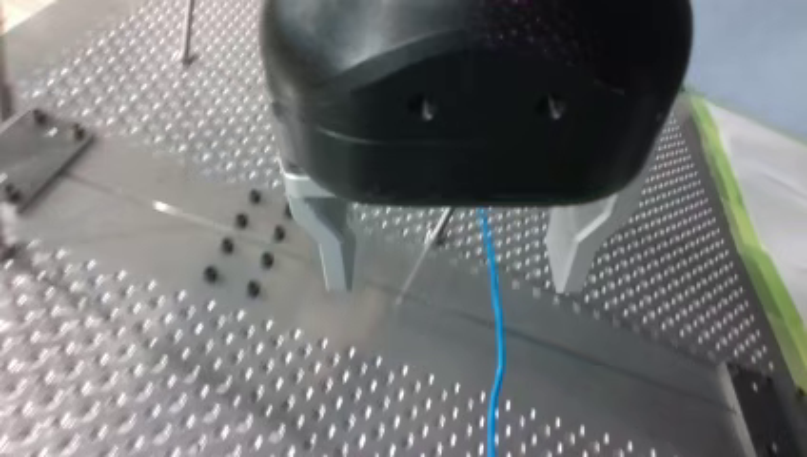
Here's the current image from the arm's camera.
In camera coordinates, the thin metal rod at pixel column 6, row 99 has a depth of 45 centimeters.
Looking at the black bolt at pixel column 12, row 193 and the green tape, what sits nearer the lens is the black bolt.
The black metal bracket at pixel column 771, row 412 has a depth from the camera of 51 centimeters.
